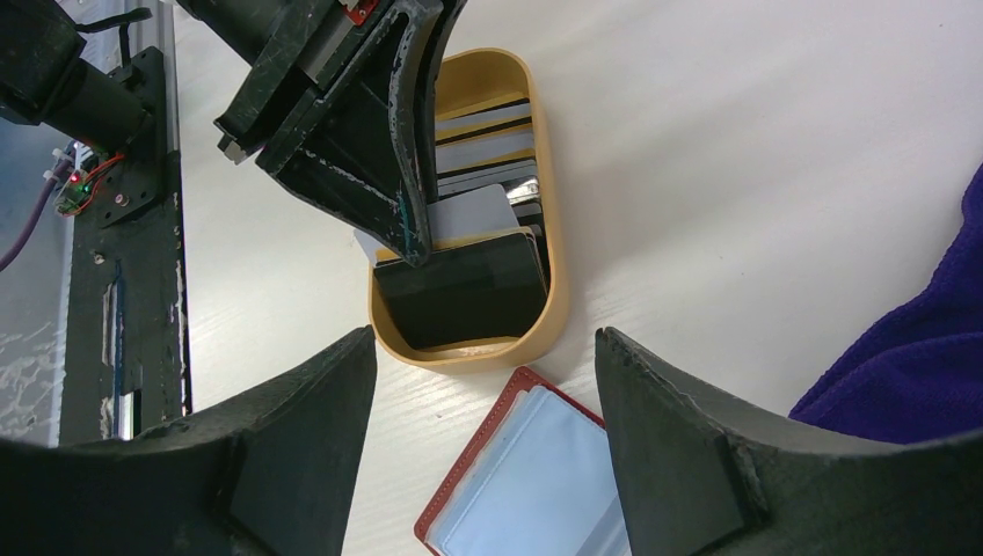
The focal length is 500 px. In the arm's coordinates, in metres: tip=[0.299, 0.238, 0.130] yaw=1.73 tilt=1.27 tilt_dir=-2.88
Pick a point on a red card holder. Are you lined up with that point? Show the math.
Red card holder: pixel (523, 379)
Spot straight below the gripper: (557, 392)
Gap right in the image ≈ -0.020 m
Gap up in the image ≈ 0.008 m
Image right, in the arm's axes = (cos(yaw), sin(yaw)) = (cos(1.73), sin(1.73)) = (-0.159, 0.987)
Image up, in the arm's axes = (-sin(yaw), cos(yaw)) = (-0.987, -0.159)
Move = gap right × image right + gap up × image up = -0.020 × (-0.159, 0.987) + 0.008 × (-0.987, -0.159) = (-0.005, -0.021) m
Target = tip + move = (0.299, 0.238) + (-0.005, -0.021) = (0.294, 0.217) m
Length of the move = √((-0.005)² + (-0.021)²) = 0.022 m
Lined up (within 0.02 m)? 0.022 ≥ 0.02, so no
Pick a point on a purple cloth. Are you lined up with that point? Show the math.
Purple cloth: pixel (898, 393)
Spot straight below the gripper: (557, 392)
Gap right in the image ≈ 0.137 m
Gap up in the image ≈ -0.009 m
Image right, in the arm's axes = (cos(yaw), sin(yaw)) = (cos(1.73), sin(1.73)) = (-0.159, 0.987)
Image up, in the arm's axes = (-sin(yaw), cos(yaw)) = (-0.987, -0.159)
Move = gap right × image right + gap up × image up = 0.137 × (-0.159, 0.987) + (-0.009) × (-0.987, -0.159) = (-0.013, 0.137) m
Target = tip + move = (0.299, 0.238) + (-0.013, 0.137) = (0.286, 0.375) m
Length of the move = √((-0.013)² + 0.137²) = 0.138 m
Lined up (within 0.02 m)? 0.138 ≥ 0.02, so no
